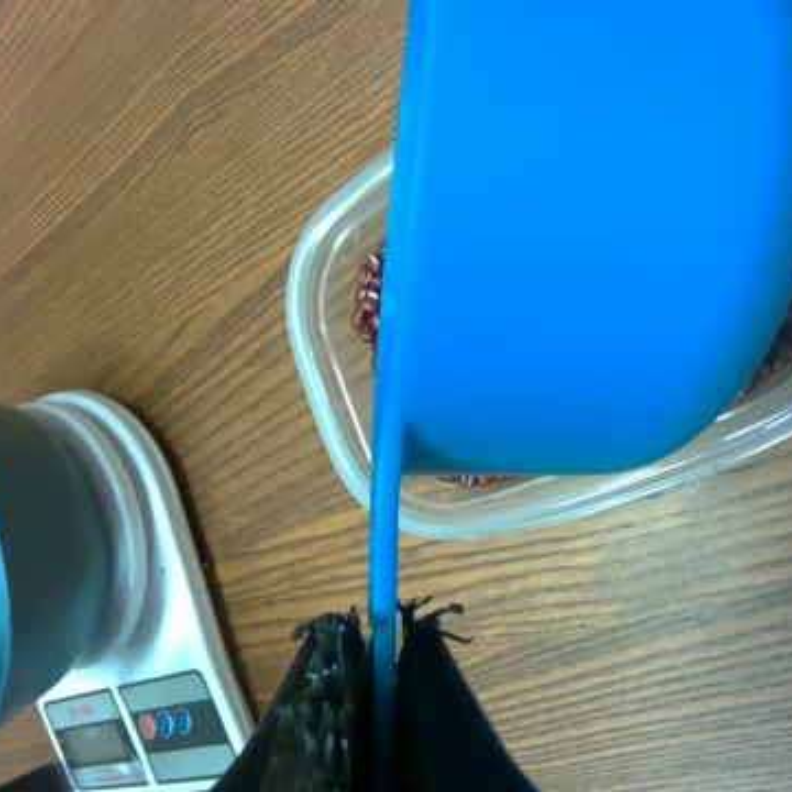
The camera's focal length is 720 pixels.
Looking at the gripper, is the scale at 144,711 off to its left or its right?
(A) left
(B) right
A
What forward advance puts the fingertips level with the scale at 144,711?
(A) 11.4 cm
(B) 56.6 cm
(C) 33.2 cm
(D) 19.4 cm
D
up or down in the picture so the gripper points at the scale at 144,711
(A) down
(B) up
A
